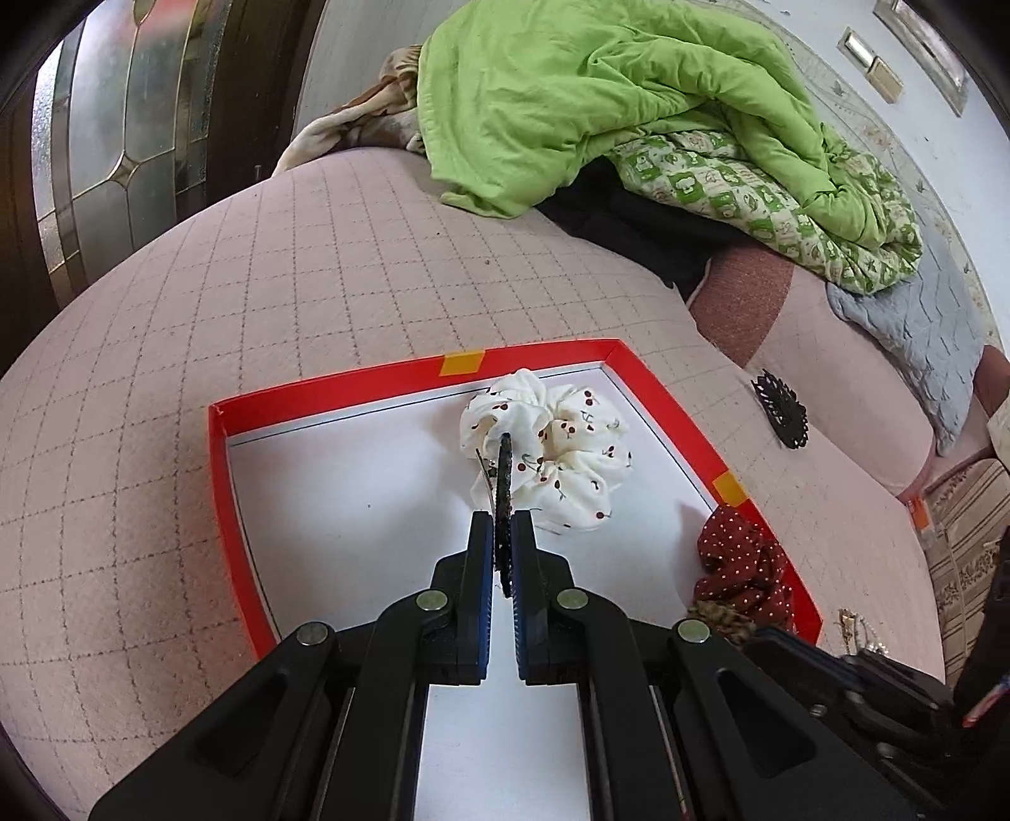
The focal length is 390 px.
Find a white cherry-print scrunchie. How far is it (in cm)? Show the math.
Pixel: (569, 455)
Endpoints: (459, 422), (622, 478)
Apparent size = √((622 - 459)² + (478 - 422)²) = 172 px
True size ≈ 8.1 cm
Distance from the camera = focal length · true size / apparent size = 390 · 8.1 / 172 = 18.4 cm
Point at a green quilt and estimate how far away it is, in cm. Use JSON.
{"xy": [600, 95], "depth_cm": 30.5}
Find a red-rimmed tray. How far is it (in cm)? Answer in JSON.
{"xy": [218, 480], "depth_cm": 11.3}
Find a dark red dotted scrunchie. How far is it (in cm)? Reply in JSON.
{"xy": [745, 569], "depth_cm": 16.5}
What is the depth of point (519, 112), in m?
0.310
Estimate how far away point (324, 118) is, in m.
0.353
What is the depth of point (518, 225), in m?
0.382
